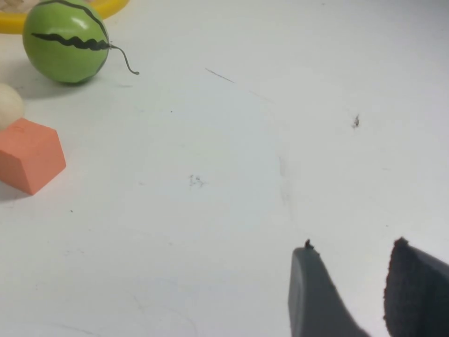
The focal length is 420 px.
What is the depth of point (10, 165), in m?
0.289
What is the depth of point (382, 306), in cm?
22.8
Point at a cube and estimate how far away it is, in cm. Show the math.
Location: (25, 152)
Edges: (8, 126), (46, 184)
Apparent size = sqrt((46 - 8)^2 + (184 - 126)^2) = 69 px
Real size ≈ 4.8 cm
Depth = focal length * real size / apparent size = 420 * 4.8 / 69 = 29.2 cm
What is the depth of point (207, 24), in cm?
49.5
